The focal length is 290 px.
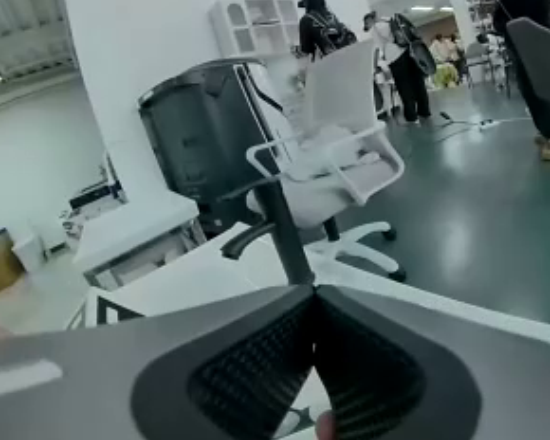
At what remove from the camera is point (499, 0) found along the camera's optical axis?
95.4cm

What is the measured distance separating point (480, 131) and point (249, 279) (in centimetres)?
247.2

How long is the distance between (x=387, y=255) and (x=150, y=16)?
2.618 m

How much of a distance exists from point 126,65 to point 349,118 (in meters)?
1.361

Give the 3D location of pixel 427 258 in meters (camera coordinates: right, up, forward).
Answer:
(0.587, -0.175, 1.047)

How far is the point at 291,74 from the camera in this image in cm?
284.0

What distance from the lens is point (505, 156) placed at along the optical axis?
4.744ft

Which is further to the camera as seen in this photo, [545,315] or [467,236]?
[467,236]

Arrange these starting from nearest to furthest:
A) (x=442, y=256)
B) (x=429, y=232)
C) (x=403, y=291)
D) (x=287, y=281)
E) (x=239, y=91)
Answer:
(x=403, y=291), (x=287, y=281), (x=442, y=256), (x=429, y=232), (x=239, y=91)

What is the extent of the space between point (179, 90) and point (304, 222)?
95.1cm

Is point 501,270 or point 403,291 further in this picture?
point 501,270

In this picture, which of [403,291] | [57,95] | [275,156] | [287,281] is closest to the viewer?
[403,291]

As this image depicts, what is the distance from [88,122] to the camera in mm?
4062

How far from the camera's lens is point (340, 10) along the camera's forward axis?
10.427 ft

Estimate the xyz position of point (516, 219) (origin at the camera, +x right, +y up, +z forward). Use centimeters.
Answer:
(100.1, -5.1, 97.1)

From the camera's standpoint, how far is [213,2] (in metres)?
2.336

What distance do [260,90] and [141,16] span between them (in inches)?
60.84

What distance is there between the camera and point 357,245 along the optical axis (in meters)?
1.124

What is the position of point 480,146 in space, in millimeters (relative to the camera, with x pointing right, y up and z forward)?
(1510, 472, 1732)

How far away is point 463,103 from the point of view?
3.151m

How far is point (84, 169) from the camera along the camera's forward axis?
4166 millimetres

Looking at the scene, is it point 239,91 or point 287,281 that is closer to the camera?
point 287,281

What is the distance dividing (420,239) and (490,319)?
3.309ft
